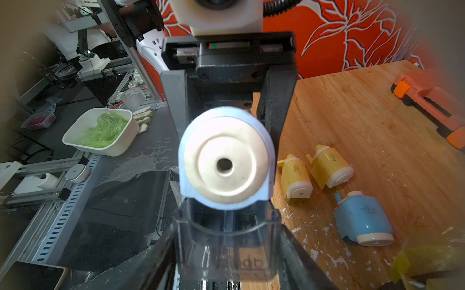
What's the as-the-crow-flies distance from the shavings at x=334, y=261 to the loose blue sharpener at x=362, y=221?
As the crow flies, the shavings at x=334, y=261 to the loose blue sharpener at x=362, y=221 is 9.6 centimetres.

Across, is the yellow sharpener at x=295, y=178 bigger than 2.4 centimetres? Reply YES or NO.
YES

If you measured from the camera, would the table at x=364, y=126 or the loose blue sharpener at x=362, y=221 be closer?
Weighing the table at x=364, y=126 against the loose blue sharpener at x=362, y=221 for camera distance, the nearer is the loose blue sharpener.

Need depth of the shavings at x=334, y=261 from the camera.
Seen from the camera, the shavings at x=334, y=261 lies at a depth of 30.4 centimetres.

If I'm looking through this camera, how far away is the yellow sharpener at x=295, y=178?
Seen from the camera, the yellow sharpener at x=295, y=178 lies at a depth of 32.6 centimetres.

